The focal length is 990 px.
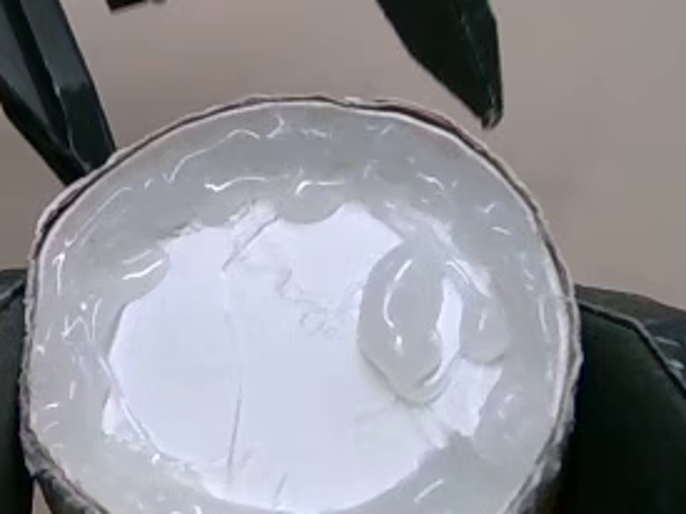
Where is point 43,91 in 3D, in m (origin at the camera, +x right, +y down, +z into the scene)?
(-0.054, -0.030, 0.173)

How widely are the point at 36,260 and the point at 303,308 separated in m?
0.026

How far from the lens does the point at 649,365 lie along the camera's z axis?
8.4 centimetres

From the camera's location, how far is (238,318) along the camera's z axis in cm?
9.1

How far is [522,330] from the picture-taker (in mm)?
90

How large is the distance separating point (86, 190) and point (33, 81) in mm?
89

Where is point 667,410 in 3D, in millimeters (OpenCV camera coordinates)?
(24, 12, 79)

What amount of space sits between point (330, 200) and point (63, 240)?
0.086 ft

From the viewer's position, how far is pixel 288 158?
0.100 metres

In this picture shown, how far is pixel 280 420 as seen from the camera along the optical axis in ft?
0.277

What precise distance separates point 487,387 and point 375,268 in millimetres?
16

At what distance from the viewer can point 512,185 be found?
9.8cm

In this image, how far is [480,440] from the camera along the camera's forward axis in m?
0.084

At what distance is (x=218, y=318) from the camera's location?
9.1cm

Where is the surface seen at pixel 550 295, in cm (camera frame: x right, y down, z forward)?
(1.8, 0.3, 9.2)

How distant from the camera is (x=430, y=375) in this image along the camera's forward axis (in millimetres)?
88
